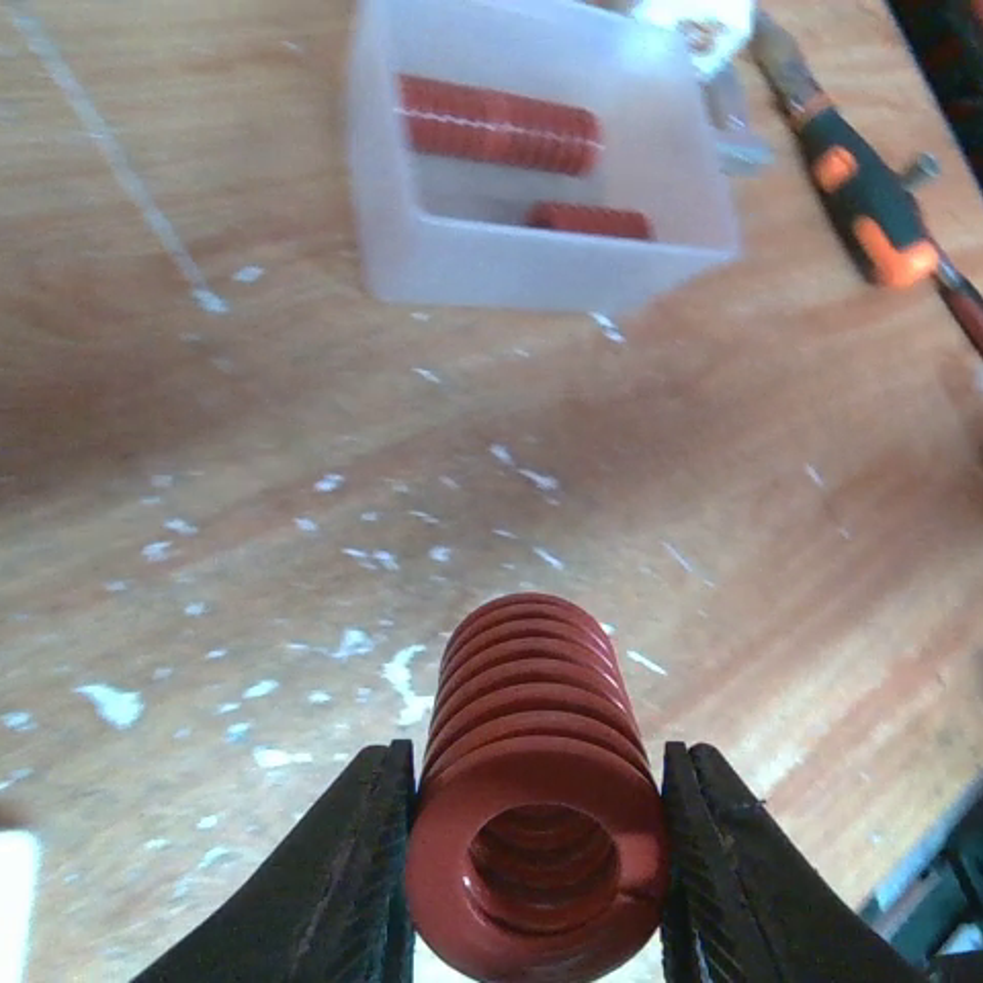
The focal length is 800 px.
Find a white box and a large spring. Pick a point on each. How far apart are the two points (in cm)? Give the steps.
White box: at (476, 236), depth ≈ 27.1 cm
Large spring: at (535, 861), depth ≈ 9.4 cm
Gap across the image ≈ 13.4 cm
Depth gap = 27.1 - 9.4 = 17.7 cm
Distance = √(gap across the image² + depth gap²) = √(13.4² + 17.7²) = 22.2 cm
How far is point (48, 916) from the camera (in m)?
0.224
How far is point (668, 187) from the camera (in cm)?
35.4
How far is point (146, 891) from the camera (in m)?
0.236
